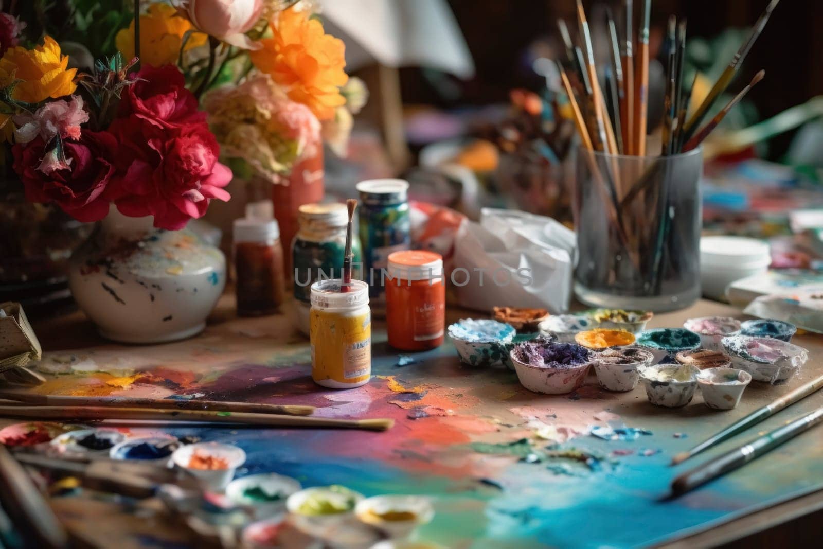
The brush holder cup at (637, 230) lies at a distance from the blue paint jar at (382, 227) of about 19 centimeters.
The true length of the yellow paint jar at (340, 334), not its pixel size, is 7 centimeters.
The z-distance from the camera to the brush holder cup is 98 centimeters.
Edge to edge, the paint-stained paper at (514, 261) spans 9 centimeters.
